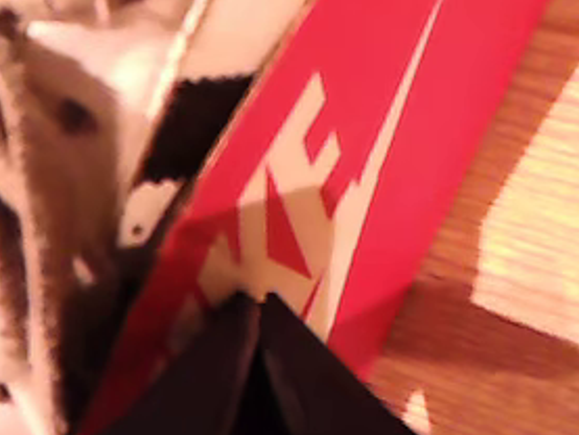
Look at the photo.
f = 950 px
From the look of it, the spot at (x=55, y=293) is 9.8 cm from the camera.
The spot at (x=201, y=226) sits 10.8 cm from the camera.
In this image, the depth of the spot at (x=573, y=182) is roughly 18.9 cm.
